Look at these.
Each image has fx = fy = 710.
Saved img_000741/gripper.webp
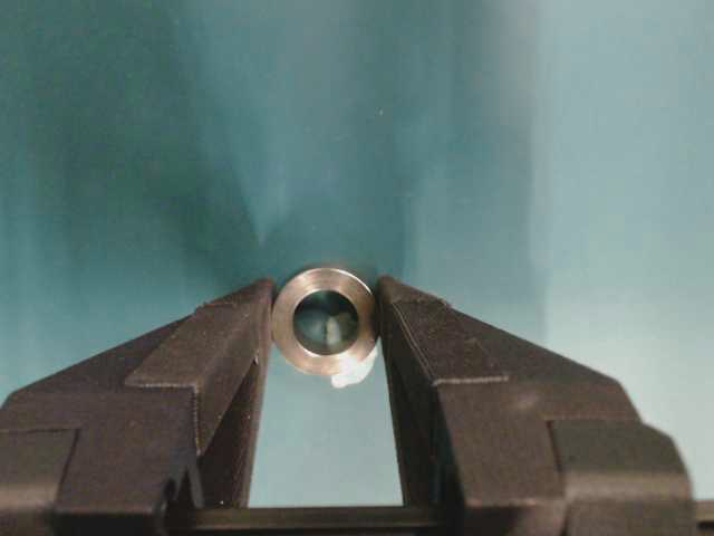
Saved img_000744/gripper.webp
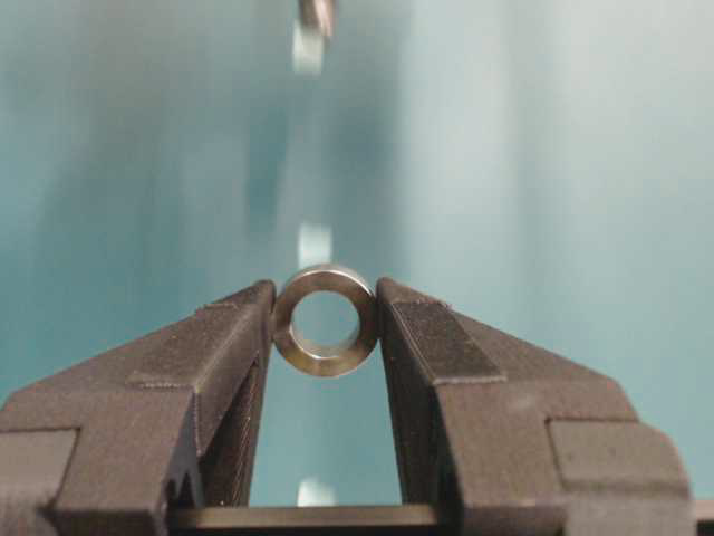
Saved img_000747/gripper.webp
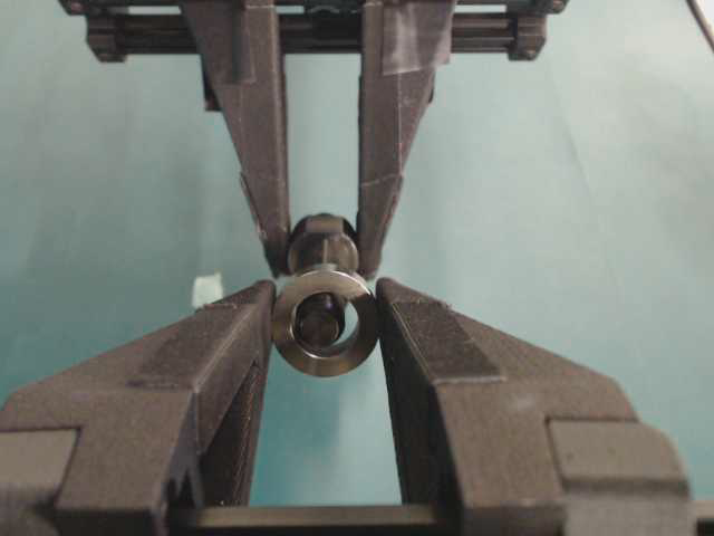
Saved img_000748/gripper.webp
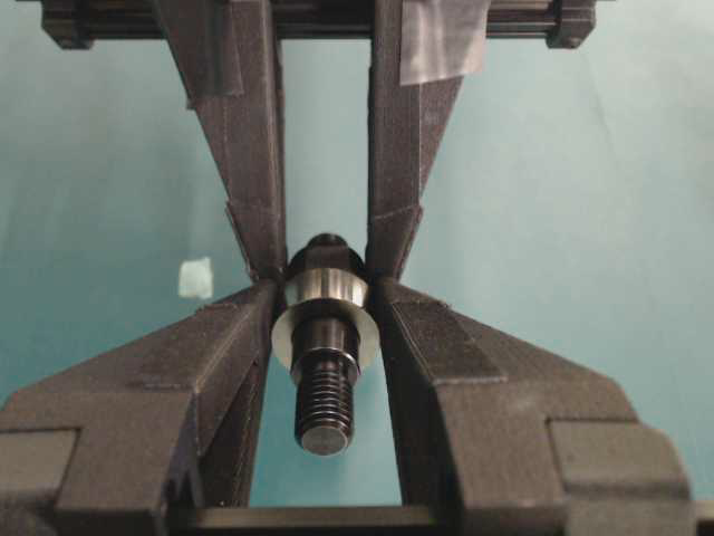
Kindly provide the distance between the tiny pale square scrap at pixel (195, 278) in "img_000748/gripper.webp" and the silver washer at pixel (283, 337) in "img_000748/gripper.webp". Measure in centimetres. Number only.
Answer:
10.9
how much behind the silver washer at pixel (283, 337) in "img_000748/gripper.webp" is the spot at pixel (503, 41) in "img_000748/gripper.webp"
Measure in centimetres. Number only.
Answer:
20.5
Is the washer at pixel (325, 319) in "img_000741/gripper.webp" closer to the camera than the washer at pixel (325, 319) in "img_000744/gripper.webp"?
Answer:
yes
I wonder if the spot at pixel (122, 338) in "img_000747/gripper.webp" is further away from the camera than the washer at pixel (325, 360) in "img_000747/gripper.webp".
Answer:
yes
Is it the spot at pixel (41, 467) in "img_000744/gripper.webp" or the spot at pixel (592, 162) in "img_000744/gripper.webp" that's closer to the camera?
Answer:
spot at pixel (41, 467) in "img_000744/gripper.webp"
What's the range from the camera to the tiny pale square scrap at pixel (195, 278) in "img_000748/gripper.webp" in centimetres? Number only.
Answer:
26.5
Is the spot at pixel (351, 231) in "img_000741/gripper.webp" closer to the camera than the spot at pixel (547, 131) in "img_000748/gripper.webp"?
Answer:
yes
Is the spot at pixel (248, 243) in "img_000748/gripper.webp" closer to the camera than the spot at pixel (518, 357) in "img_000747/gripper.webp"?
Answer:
no
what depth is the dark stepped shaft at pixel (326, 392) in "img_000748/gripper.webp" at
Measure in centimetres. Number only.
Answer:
14.7
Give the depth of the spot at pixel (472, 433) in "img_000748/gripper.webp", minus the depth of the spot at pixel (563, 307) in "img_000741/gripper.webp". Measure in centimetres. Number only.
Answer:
-7.9
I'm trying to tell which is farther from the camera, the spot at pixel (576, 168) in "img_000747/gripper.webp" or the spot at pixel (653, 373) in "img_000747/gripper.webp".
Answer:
spot at pixel (576, 168) in "img_000747/gripper.webp"
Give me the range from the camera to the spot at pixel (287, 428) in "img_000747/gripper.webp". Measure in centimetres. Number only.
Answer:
26.0
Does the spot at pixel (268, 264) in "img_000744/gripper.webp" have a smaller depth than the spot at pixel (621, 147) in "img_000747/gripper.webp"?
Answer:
yes
